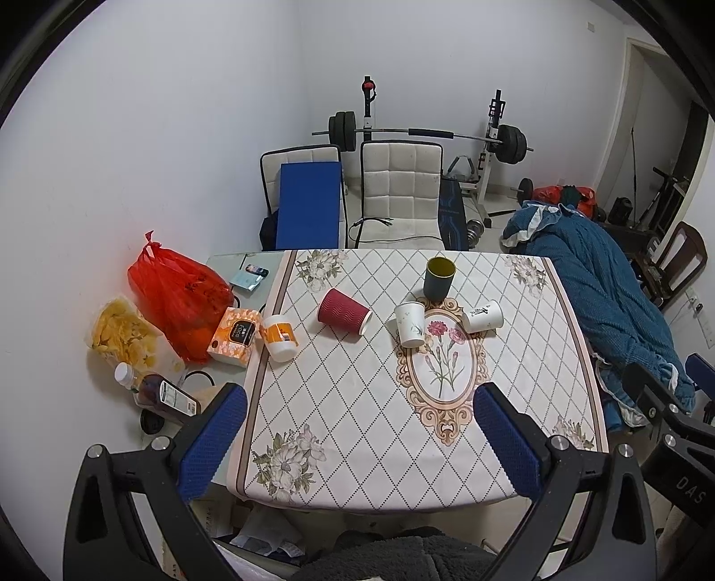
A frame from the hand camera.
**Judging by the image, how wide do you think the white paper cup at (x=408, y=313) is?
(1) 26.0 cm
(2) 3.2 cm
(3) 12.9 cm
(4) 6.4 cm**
(4)

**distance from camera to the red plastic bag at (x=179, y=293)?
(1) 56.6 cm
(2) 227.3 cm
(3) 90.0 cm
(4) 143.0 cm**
(1)

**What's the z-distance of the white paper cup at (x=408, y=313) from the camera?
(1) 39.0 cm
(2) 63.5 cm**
(2)

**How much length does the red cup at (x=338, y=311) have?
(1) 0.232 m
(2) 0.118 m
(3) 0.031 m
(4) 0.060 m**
(2)

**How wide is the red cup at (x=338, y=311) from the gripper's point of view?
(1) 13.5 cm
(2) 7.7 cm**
(2)

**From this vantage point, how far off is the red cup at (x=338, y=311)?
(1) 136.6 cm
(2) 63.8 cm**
(2)

